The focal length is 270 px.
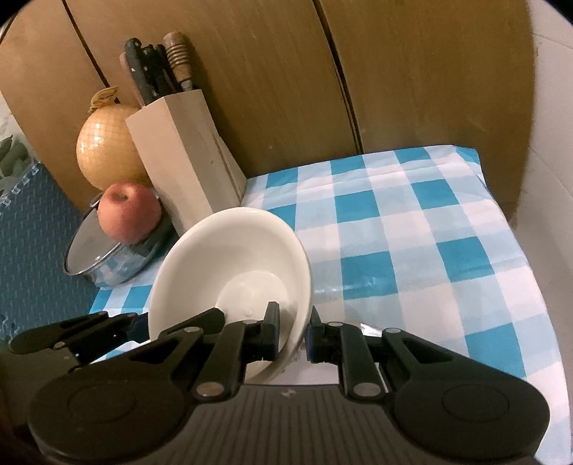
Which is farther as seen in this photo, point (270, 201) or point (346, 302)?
point (270, 201)

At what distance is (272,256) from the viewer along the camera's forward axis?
161 mm

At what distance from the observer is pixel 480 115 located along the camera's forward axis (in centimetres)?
32.4

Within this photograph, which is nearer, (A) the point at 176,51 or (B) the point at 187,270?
(B) the point at 187,270

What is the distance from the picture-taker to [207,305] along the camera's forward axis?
0.578ft

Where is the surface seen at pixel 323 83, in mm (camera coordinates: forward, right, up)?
(342, 52, 246)

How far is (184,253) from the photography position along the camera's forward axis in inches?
6.61

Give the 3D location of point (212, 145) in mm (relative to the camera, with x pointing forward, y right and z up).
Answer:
(357, -111, 151)

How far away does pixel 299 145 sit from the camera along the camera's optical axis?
428mm

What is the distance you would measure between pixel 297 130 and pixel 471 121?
306 mm

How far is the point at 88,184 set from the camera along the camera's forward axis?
0.523 m

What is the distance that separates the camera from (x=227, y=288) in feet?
0.592

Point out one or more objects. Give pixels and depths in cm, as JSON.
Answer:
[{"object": "cloth", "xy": [412, 229], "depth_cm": 28.8}]

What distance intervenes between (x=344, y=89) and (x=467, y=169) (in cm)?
22.1

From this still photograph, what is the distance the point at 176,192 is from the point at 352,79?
30.0 centimetres

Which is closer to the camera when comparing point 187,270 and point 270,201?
point 187,270

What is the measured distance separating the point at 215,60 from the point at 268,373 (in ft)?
1.347

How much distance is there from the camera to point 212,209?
33.9 cm
